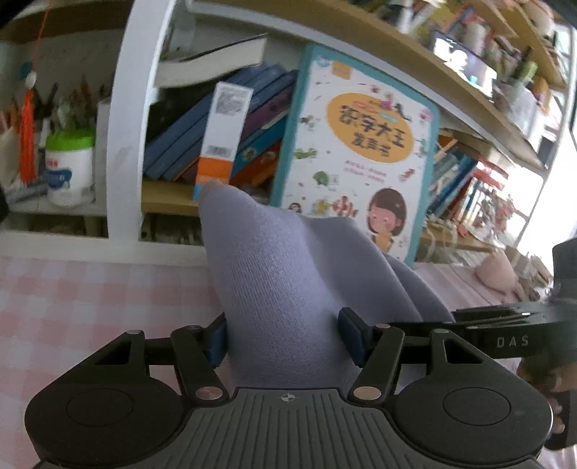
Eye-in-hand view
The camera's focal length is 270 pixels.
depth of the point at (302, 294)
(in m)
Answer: 0.142 meters
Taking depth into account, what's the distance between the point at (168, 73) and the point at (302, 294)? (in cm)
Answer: 27.0 centimeters
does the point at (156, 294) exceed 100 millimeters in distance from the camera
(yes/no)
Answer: yes
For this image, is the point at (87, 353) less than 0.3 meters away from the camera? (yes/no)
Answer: yes
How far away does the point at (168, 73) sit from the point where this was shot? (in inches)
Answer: 8.9 inches
